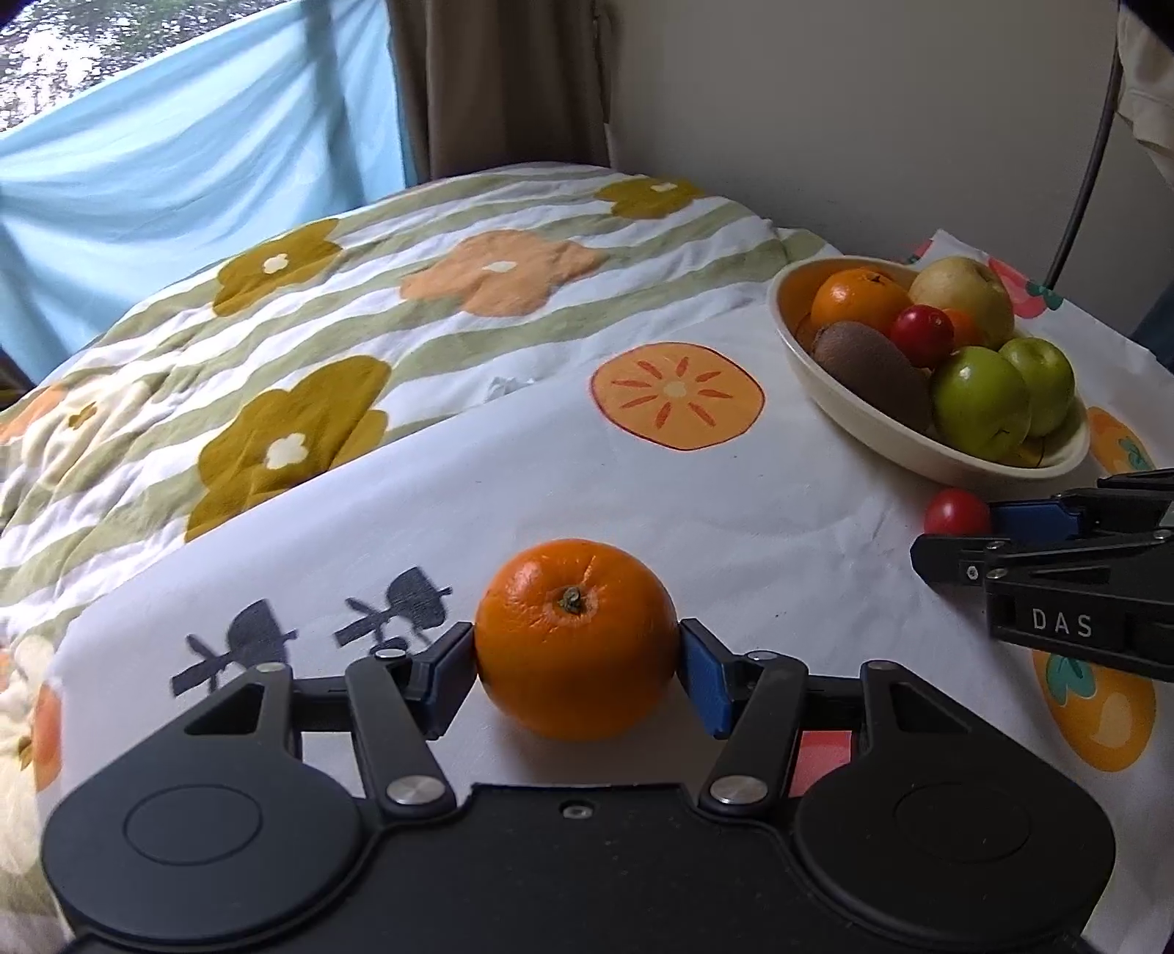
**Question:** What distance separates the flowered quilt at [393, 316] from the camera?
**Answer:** Estimated at 666 mm.

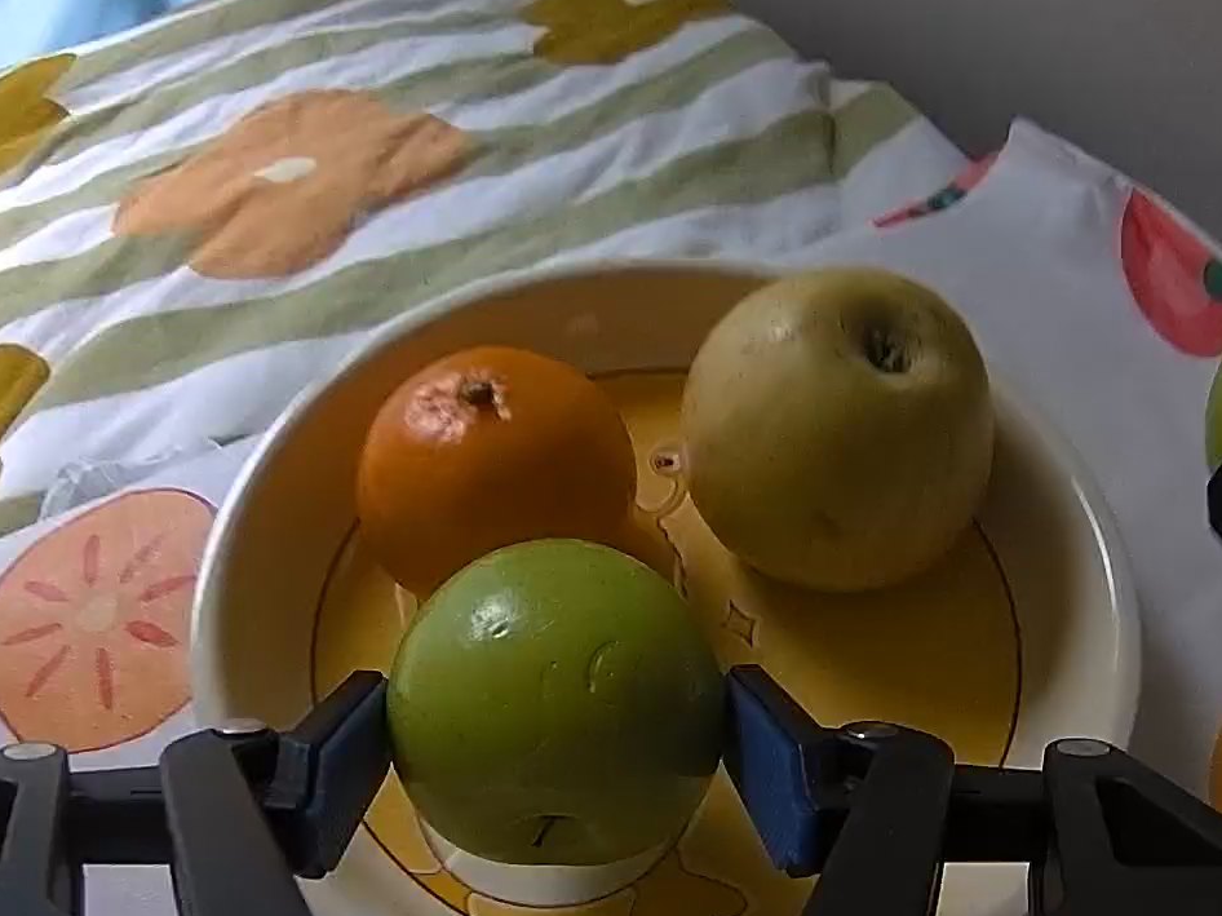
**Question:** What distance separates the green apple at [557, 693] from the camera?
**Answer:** Estimated at 125 mm.

